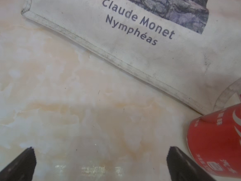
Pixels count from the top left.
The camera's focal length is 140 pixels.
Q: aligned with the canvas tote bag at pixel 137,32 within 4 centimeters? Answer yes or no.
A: no
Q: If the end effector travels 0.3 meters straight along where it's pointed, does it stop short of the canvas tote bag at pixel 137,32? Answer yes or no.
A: no
